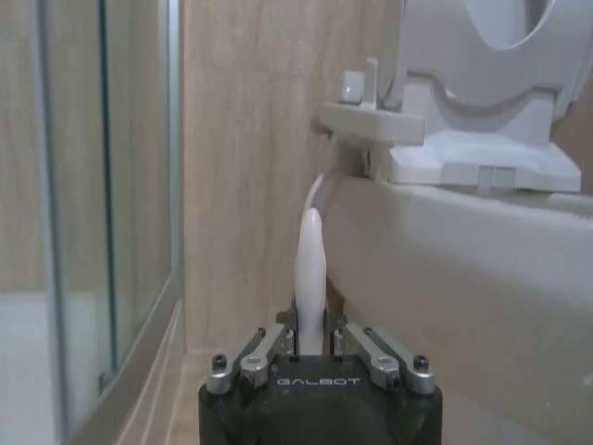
The distance from the camera to the point at [571, 225] is 30 centimeters.
The depth at the point at [197, 149] is 80 centimeters.
From the lens, the point at [475, 394] is about 35 centimeters away.
The depth of the point at [271, 268] is 86 centimeters.
Looking at the point at [517, 314] and the point at [98, 73], the one further back is the point at [98, 73].
The point at [517, 314] and the point at [233, 93] sit about 71 centimeters from each other.
The point at [233, 93] has a depth from the camera of 80 centimeters.
The direct distance between the point at [571, 225] and the point at [197, 149] works out to 75 centimeters.
